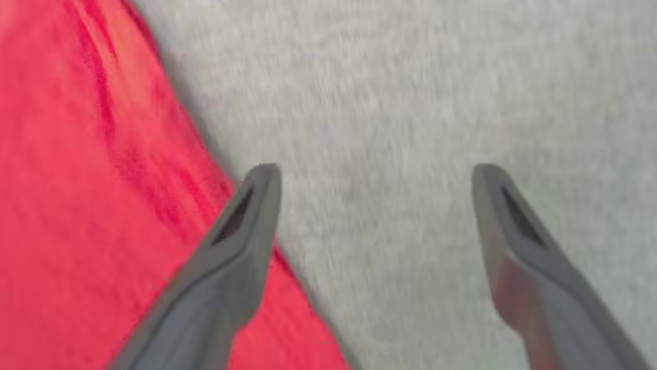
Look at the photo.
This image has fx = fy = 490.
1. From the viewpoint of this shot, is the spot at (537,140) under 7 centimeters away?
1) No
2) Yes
1
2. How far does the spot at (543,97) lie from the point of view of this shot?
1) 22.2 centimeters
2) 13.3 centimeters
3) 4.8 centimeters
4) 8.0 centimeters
2
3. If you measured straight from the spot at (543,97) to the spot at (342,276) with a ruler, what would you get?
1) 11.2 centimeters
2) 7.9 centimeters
2
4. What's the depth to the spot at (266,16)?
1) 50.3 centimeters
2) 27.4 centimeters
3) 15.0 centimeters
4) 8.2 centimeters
3
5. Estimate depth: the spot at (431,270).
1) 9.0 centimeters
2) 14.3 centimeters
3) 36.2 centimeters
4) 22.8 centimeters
2
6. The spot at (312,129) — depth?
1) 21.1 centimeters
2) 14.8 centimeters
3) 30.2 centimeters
2
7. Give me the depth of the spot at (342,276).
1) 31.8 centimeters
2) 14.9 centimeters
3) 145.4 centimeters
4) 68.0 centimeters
2
